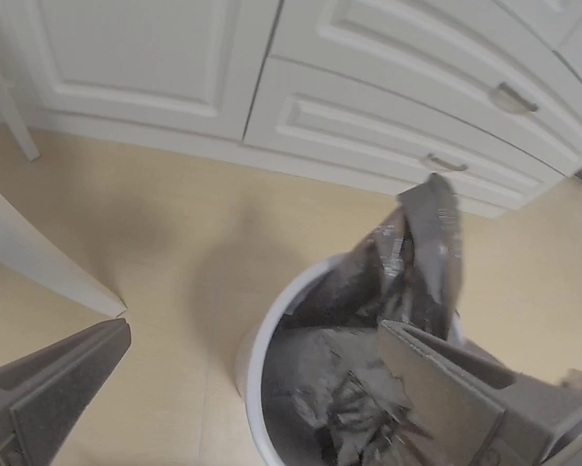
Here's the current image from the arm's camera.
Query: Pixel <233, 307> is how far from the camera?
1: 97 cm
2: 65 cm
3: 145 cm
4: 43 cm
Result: 4
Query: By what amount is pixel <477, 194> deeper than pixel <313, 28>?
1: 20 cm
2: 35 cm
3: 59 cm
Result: 2
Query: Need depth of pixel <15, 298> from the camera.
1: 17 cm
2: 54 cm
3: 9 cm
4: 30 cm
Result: 4
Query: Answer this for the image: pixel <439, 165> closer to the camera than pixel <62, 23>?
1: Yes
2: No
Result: 2
